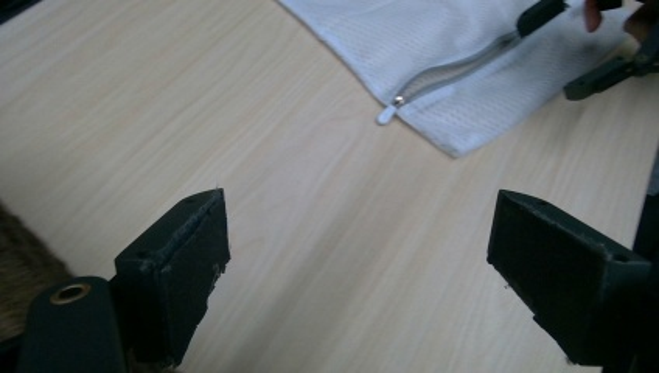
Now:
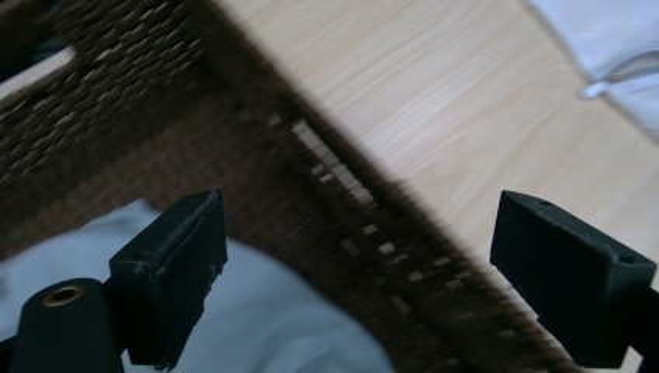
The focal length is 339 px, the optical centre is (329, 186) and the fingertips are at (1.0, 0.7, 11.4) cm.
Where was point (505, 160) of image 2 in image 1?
[308, 209]
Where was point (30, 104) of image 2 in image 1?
out of view
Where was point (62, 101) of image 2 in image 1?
out of view
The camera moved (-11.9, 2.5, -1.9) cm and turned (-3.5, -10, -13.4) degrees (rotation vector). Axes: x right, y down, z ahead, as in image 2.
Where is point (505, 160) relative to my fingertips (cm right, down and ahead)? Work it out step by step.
Same point in image 1: (308, 209)
Lens distortion: small
Corrected for the turn = (308, 209) rotated by (3.5, 10, 13.4) degrees = (364, 190)
Disparity in x = 364 − 505 = -141 px
Pixels from centre = 364 − 329 = 35 px
Depth = (focal length × move right − pixels from centre × move ahead) ÷ disparity = (339 × (-11.9) − 35 × (-1.9)) ÷ (-141) = (-4034.1 − (-66.5)) ÷ (-141) = -3967.6 ÷ (-141) = 28.1 cm
Right of the camera = (x − centre x) × depth ÷ focal length = (505 − 329) × 28.1 ÷ 339 = 14.6 cm
Down from the camera = (y − centre y) × depth ÷ focal length = (160 − 186) × 28.1 ÷ 339 = -2.2 cm
Offset = (right, down, depth) − fingertips = (14.6, -2.2, 28.1) − (1.0, 0.7, 11.4) = (13.6, -2.9, 16.7) cm
Would closing now pinch that exact spot? no
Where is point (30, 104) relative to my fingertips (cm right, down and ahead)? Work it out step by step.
Same point in image 1: out of view, so can't triangulate
Estimated depth ≈ 24.1 cm
Right of the camera ≈ -21.6 cm
Down from the camera ≈ -5.9 cm
Offset = (right, down, depth) − fingertips = (-21.6, -5.9, 24.1) − (1.0, 0.7, 11.4) = (-22.6, -6.6, 12.7) cm
Would closing now pinch that exact spot? no
